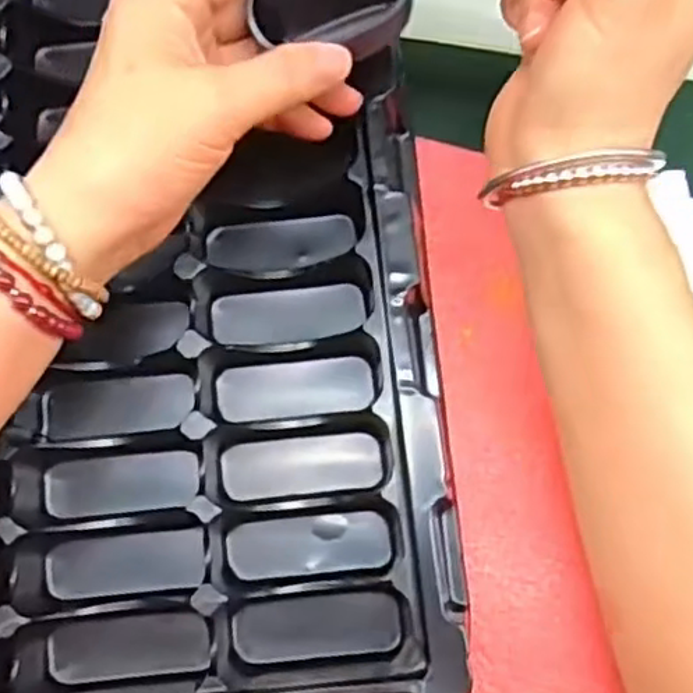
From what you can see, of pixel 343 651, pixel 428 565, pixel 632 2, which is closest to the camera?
pixel 632 2

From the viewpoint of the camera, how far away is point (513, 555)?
13.14 inches

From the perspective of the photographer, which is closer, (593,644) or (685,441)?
(685,441)

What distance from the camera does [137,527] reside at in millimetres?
316

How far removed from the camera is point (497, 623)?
32.8 centimetres

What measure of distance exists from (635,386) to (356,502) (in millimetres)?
109

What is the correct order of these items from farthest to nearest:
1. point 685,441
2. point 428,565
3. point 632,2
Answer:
point 428,565, point 685,441, point 632,2

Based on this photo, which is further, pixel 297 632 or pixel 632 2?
pixel 297 632

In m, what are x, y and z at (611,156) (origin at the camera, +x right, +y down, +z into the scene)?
(0.081, -0.058, 0.260)

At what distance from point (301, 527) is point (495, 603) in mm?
81

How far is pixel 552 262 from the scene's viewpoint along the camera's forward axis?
27.8cm

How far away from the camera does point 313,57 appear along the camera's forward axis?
0.28 meters

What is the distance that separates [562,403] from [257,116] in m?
0.14

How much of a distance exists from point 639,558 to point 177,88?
0.715 feet

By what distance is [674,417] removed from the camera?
26.7 cm

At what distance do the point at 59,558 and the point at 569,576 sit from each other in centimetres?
20.2

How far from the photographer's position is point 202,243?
1.172ft

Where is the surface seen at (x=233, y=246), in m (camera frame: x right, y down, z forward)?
(-0.049, -0.043, 0.362)

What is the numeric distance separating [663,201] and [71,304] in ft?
0.79

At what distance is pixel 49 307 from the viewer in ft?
0.90

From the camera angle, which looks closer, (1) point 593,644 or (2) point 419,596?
(2) point 419,596

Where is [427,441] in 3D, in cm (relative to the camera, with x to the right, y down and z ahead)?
(2.9, 3.4, 30.0)

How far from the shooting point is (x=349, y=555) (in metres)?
0.33
